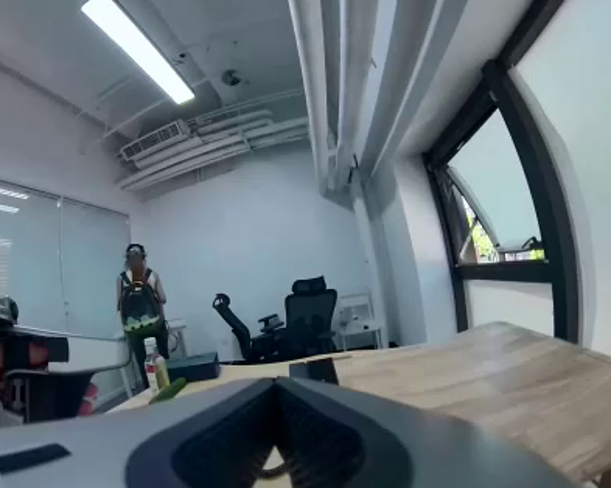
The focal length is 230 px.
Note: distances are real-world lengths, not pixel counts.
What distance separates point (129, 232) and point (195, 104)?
190.6 cm

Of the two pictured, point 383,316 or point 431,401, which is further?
point 383,316

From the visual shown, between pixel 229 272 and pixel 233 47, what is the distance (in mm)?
2409

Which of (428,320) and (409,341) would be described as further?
(409,341)

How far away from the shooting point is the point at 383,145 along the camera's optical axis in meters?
1.779

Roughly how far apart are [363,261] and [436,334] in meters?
1.243

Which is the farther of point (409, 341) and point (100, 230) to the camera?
point (100, 230)

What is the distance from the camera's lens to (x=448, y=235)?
152.9 centimetres

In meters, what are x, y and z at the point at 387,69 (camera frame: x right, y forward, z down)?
(0.446, 1.066, -0.909)

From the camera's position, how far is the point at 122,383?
1.949 m

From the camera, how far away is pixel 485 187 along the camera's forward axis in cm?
130.8

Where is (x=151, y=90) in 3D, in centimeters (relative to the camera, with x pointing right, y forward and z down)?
(-161.7, 200.7, -172.6)

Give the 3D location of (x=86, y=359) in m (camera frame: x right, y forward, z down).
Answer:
(-0.156, 0.113, 0.082)

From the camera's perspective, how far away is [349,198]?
2.726 m

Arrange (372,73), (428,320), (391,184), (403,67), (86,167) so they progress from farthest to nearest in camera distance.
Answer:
(86,167) > (391,184) > (428,320) > (372,73) > (403,67)

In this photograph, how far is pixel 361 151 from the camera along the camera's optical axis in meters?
1.999

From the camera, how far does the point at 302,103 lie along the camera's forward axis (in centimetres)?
259.4

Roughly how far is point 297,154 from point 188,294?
2.260 meters

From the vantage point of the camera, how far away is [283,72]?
222.6 cm

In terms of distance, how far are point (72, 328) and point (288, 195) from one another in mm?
2824

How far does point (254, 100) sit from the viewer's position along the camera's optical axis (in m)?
2.370

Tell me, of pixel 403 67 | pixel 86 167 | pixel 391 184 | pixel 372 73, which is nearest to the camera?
pixel 403 67

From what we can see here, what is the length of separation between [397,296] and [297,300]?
95.3 centimetres
